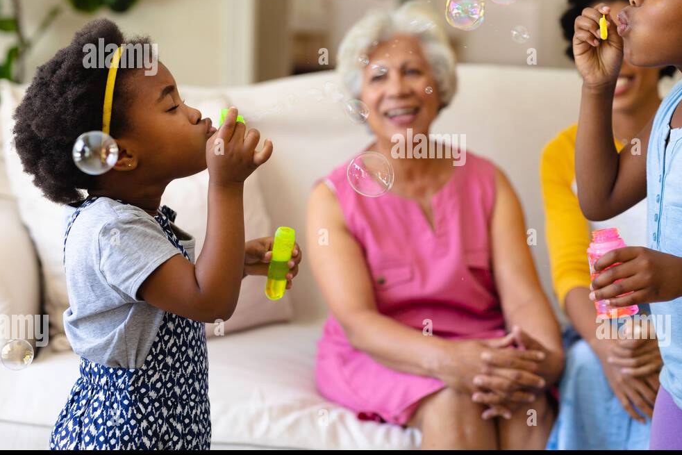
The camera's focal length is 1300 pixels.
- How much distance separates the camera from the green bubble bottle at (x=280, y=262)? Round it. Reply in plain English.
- I'd say 5ft.
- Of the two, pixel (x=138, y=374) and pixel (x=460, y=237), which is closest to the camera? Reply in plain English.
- It's pixel (x=138, y=374).
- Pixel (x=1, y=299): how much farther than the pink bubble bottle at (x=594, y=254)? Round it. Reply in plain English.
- Depth difference is 2ft.
